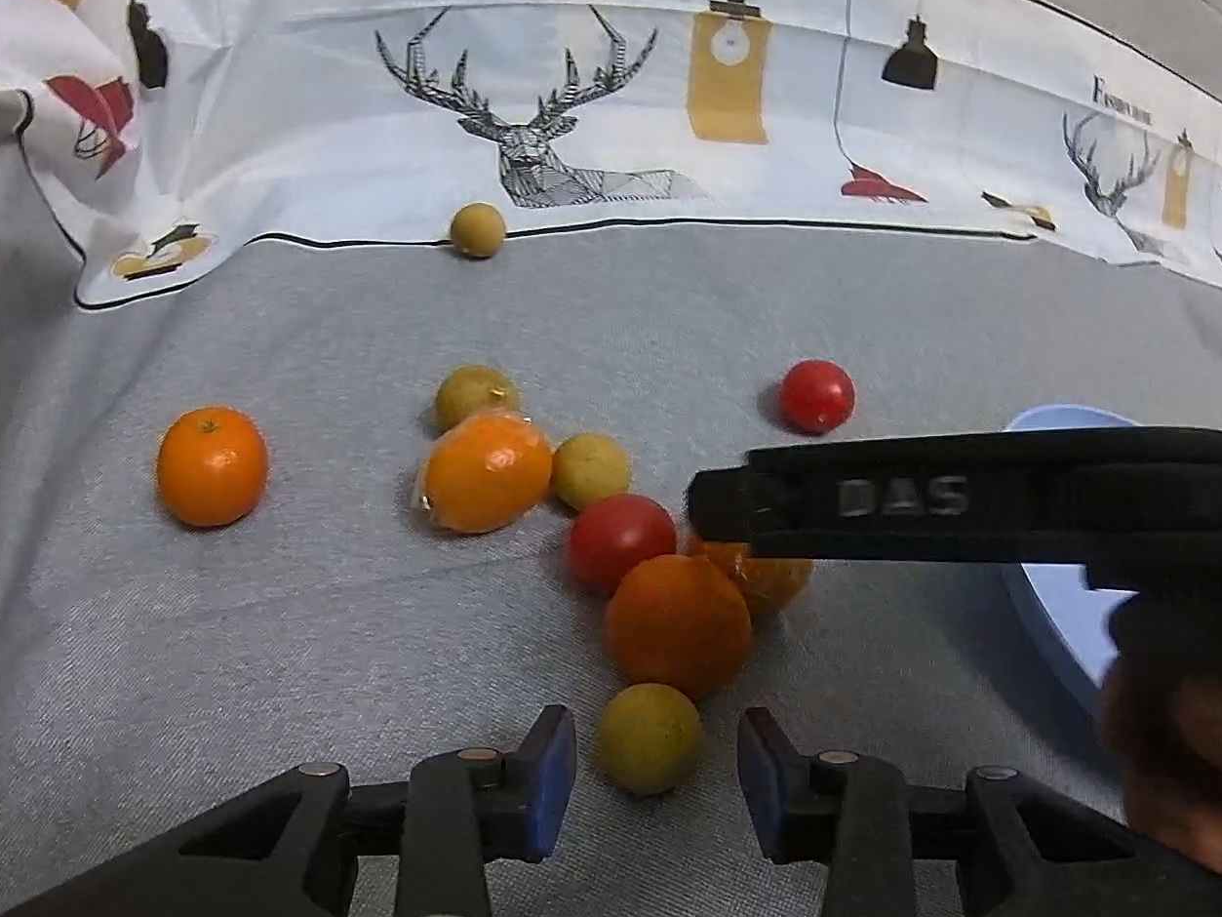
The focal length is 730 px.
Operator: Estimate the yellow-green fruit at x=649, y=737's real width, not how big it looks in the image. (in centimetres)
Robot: 2.6
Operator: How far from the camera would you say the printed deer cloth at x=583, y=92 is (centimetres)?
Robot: 42.7
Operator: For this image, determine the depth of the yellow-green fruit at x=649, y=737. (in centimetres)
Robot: 17.0
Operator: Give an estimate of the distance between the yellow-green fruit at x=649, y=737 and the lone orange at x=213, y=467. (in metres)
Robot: 0.149
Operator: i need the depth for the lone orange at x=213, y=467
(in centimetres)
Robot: 18.6
